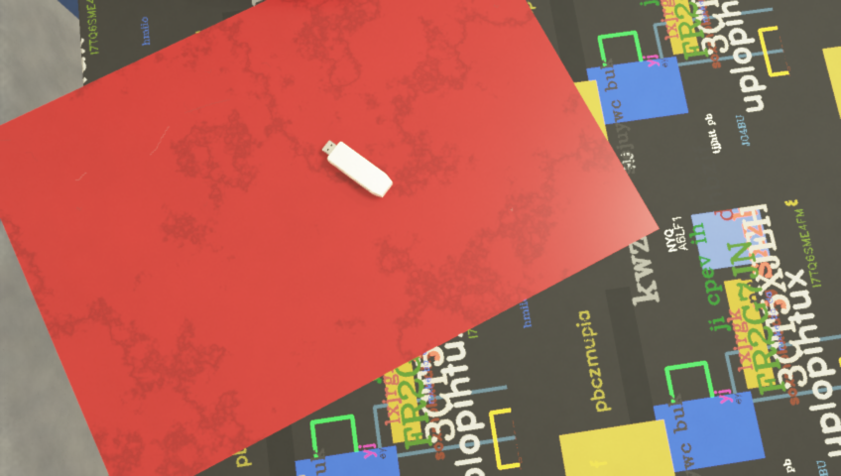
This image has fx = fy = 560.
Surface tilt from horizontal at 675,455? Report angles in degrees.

~0 degrees

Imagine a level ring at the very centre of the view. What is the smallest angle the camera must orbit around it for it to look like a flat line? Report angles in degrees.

~82 degrees

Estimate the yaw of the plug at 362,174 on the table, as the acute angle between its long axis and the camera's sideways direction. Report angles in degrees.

~37 degrees

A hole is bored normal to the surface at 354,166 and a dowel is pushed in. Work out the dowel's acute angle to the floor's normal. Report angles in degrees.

~0 degrees

